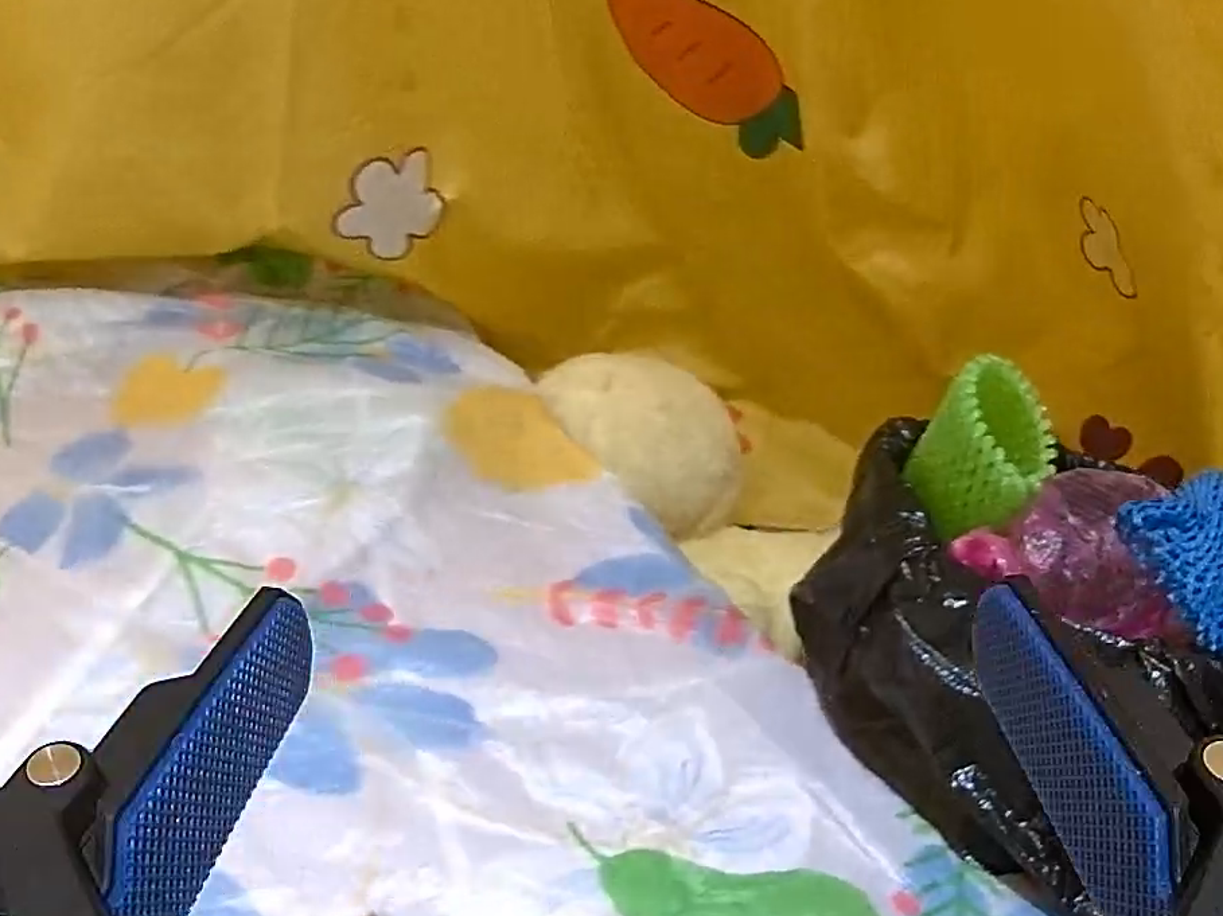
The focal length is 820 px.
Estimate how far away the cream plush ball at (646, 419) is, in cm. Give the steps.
Actual size ≈ 12.6 cm
Opposite edges: (581, 356), (735, 505)
Size in pixels = √((735 − 581)² + (505 − 356)²) = 214 px
Depth = focal length × actual size ÷ size in pixels = 820 × 12.6 ÷ 214 = 48.3 cm
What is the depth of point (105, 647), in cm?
22.5
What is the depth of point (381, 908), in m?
0.17
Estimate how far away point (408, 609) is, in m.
0.29
